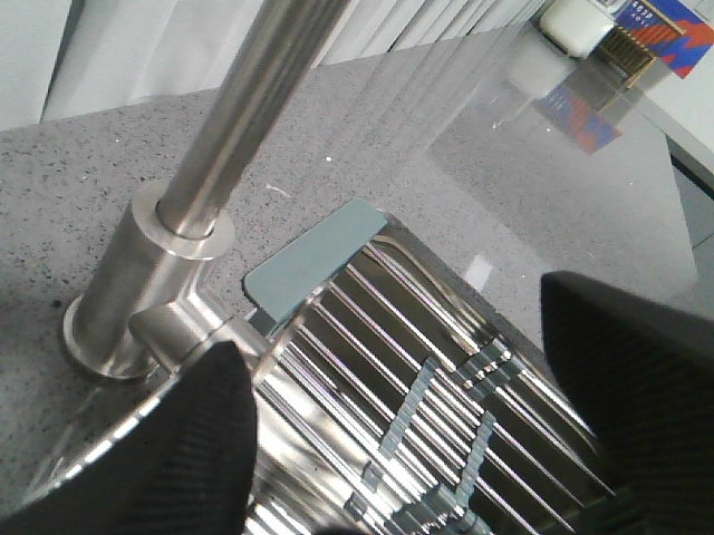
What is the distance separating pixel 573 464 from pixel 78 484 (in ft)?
1.65

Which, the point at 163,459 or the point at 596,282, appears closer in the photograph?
the point at 163,459

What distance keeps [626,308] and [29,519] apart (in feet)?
0.29

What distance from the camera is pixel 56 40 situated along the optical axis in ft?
0.94

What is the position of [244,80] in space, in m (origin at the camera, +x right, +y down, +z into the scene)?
(-0.033, -0.055, 0.183)

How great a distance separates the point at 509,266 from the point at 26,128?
45.9 centimetres

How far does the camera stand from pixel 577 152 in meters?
1.03

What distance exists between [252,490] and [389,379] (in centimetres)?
15.5

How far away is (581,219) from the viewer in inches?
31.06

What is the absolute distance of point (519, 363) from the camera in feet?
1.65

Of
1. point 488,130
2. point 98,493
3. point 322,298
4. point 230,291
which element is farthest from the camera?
point 488,130

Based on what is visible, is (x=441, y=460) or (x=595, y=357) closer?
(x=595, y=357)

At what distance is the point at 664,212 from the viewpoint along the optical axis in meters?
1.09

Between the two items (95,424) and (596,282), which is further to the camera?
(95,424)

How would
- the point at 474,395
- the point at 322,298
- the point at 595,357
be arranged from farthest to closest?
the point at 474,395, the point at 322,298, the point at 595,357

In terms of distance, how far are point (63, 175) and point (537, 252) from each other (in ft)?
1.66

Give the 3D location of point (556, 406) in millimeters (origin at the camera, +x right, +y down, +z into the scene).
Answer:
(186, 141, 487)

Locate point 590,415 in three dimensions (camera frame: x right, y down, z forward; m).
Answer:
(0.046, 0.031, 0.103)

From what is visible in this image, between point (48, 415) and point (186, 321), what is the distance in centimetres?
7.2

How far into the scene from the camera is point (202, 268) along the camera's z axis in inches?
8.71

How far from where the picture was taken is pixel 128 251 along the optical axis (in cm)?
21.5

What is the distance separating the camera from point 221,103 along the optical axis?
189 millimetres

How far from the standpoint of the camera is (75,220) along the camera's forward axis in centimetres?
30.2
